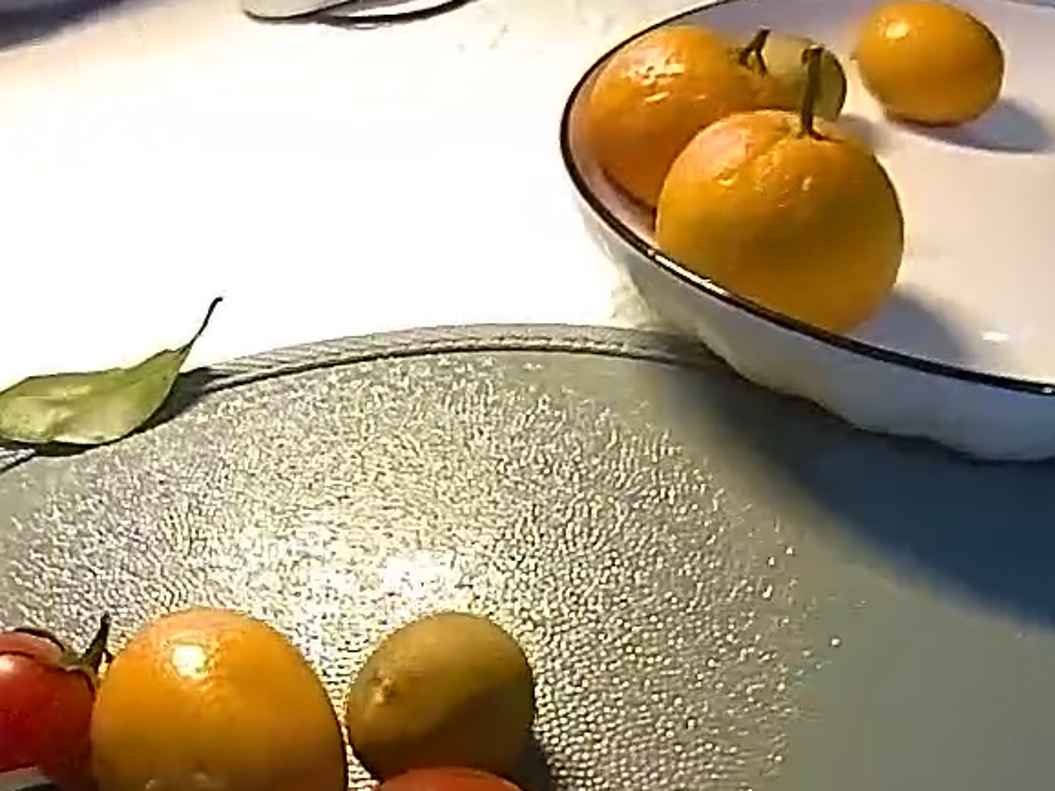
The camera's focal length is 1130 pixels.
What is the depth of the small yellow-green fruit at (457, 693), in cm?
14.3
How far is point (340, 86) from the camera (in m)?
0.313
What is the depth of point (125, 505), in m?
0.200
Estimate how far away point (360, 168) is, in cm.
27.6
